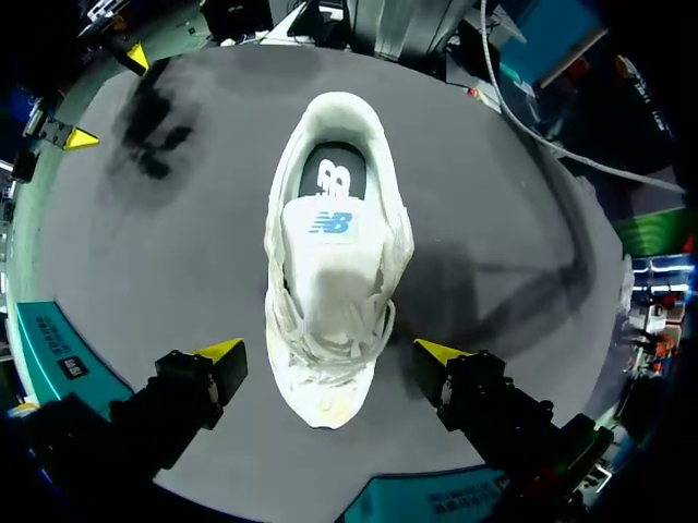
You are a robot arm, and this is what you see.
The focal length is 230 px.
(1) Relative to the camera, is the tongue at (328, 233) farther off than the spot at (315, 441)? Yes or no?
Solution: no
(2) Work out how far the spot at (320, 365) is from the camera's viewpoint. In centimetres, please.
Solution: 15.1 centimetres
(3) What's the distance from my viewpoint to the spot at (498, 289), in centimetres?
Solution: 24.2 centimetres
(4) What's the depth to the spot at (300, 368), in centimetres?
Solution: 16.1 centimetres
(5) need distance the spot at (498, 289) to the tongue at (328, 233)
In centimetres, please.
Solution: 23.7 centimetres
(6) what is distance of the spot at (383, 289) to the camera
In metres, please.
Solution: 0.138 metres
